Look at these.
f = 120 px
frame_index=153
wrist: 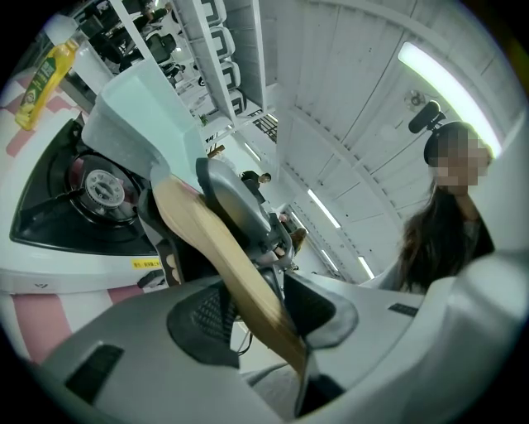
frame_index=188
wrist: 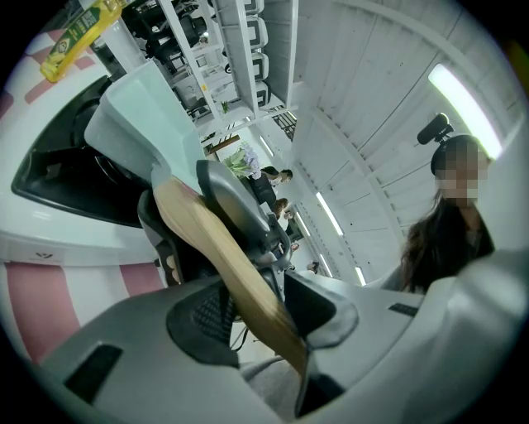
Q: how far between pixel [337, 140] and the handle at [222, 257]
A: 2.53 m.
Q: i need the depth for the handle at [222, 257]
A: 0.08 m.
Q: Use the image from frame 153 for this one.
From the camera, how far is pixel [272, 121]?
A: 4.18 m.
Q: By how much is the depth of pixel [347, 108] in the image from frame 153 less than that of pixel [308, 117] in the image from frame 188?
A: 0.95 m.
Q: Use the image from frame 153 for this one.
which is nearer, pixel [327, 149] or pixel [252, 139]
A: Pixel [327, 149].
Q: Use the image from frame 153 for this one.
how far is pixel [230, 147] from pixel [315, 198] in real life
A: 3.66 m.
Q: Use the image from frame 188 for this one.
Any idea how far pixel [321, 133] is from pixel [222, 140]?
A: 3.14 m.
